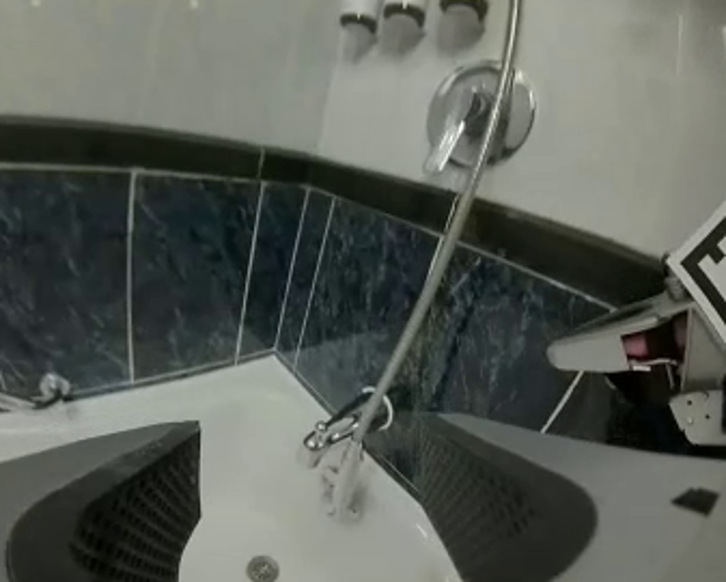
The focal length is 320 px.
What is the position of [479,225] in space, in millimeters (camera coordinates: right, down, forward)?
(153, -83, 414)

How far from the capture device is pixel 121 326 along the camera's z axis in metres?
0.466

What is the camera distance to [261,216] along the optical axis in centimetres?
58.3

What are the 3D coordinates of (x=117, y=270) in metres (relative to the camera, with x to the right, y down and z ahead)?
(-0.384, -0.026, 0.422)

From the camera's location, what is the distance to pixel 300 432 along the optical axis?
0.637 metres

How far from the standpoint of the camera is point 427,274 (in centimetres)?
47.8

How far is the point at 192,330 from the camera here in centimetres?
58.1

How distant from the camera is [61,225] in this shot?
33.2cm

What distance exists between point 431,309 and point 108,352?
54.9 centimetres

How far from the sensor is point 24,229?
0.965ft

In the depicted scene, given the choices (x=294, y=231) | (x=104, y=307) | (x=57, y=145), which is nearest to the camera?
(x=57, y=145)

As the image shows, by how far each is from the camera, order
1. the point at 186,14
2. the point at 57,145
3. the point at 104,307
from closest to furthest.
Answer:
the point at 57,145, the point at 186,14, the point at 104,307

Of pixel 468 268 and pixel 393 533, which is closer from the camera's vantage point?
pixel 468 268

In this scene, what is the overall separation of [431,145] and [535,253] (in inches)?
8.12

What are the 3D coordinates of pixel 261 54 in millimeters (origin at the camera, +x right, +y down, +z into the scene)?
(-155, -385, 432)

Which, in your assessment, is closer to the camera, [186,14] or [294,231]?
[186,14]

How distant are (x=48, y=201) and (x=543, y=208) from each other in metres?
0.640

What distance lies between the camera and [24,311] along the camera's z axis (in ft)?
1.089

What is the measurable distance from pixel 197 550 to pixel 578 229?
670 millimetres

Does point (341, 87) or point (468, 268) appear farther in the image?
point (341, 87)

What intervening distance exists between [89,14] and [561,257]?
65.6cm

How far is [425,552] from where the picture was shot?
0.485m

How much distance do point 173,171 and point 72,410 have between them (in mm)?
474
